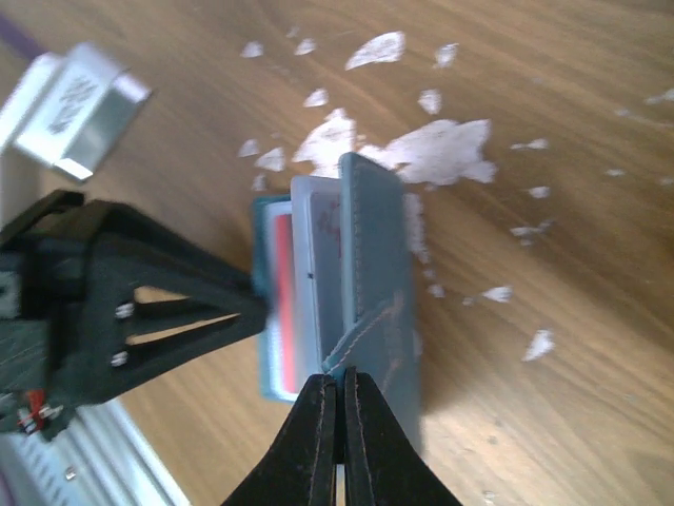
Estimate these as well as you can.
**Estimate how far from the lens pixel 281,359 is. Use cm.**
I'd estimate 20 cm.

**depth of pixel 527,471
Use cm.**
Depth: 16 cm.

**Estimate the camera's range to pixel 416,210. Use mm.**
Close to 179 mm.

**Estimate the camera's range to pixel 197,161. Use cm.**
Looks like 24 cm.

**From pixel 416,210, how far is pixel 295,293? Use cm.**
The distance is about 7 cm.

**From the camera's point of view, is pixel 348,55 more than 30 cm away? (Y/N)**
N

